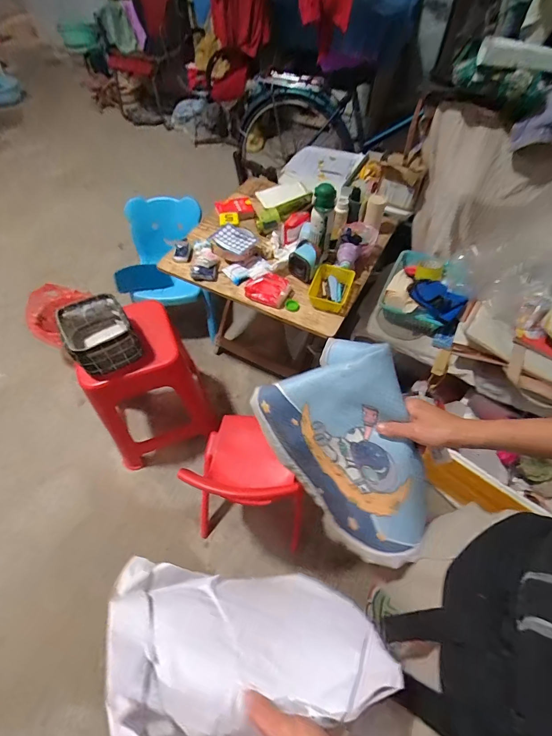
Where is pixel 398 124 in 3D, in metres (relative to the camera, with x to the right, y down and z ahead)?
(0.585, -1.156, 1.694)

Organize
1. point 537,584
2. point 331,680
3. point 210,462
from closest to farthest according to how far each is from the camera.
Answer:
point 537,584, point 331,680, point 210,462

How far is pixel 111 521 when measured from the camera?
1175 mm

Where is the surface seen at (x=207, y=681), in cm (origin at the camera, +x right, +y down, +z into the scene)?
(-6.9, 31.8, 34.4)

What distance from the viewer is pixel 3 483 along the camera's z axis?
1.241m

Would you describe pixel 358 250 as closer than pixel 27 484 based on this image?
Yes

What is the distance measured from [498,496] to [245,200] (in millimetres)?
1365

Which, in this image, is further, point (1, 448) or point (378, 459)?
point (1, 448)

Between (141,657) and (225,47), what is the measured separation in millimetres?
2766

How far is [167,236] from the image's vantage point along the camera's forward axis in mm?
1508

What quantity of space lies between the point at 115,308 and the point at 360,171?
1.143 m

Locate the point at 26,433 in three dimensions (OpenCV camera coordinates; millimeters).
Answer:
(-965, 257, 1351)

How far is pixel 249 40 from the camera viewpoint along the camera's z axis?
1973mm

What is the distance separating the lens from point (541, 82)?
99.1 centimetres

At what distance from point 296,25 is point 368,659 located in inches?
99.70

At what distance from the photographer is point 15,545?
44.32 inches

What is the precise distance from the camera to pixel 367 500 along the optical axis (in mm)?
561

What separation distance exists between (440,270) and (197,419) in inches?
38.77

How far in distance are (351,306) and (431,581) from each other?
2.517 ft

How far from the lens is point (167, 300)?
57.53 inches

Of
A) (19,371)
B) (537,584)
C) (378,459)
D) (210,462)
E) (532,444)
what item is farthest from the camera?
(19,371)

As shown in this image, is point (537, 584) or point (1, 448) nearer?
point (537, 584)

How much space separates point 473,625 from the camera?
336mm
